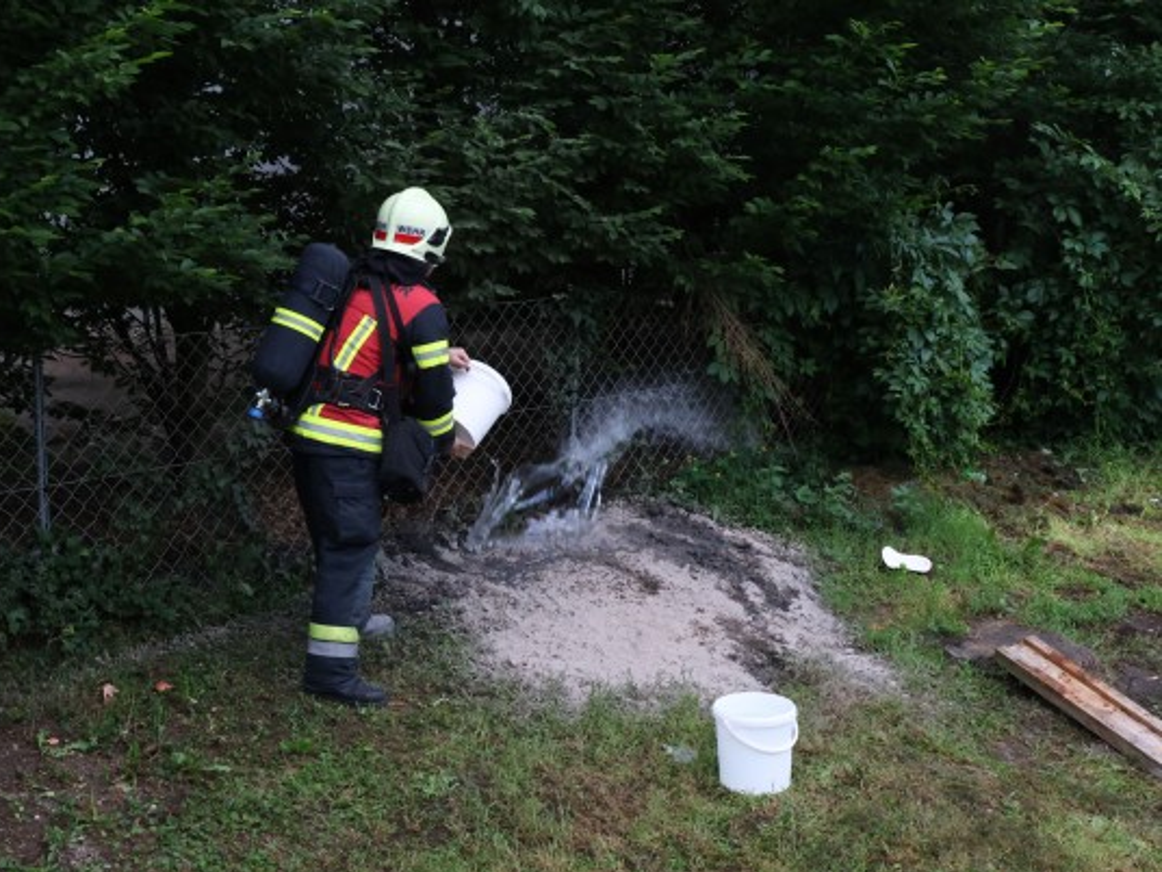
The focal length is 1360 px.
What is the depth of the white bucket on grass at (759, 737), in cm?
443.8
